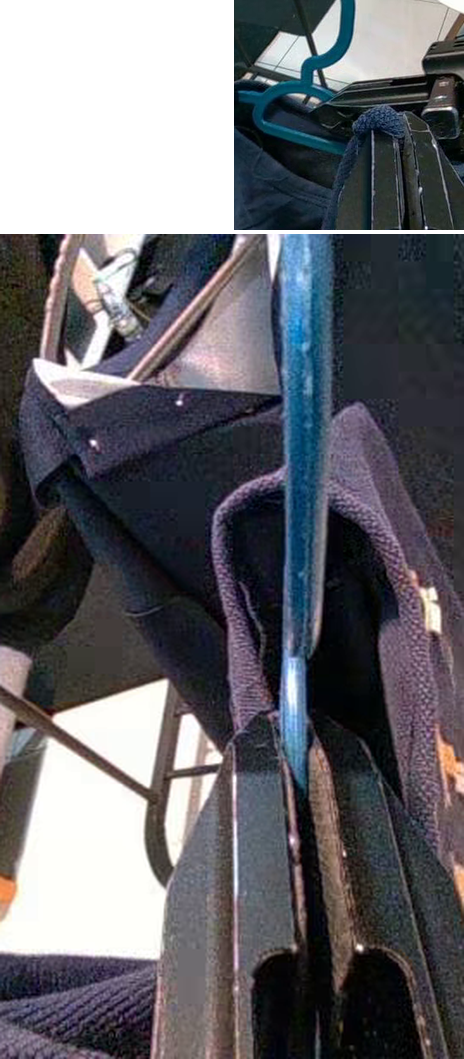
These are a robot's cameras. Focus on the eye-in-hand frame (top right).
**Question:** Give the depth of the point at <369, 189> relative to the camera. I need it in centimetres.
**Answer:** The depth is 7.6 centimetres.

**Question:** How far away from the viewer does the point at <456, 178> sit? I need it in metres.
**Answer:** 0.076 metres.

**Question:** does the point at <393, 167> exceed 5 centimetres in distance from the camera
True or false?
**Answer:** true

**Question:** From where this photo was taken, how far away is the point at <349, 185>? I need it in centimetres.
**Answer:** I'd say 7.8 centimetres.

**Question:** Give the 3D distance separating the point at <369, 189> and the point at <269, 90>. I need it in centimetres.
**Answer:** It comes to 13.8 centimetres.

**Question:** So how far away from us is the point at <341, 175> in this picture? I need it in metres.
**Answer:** 0.109 metres, roughly.

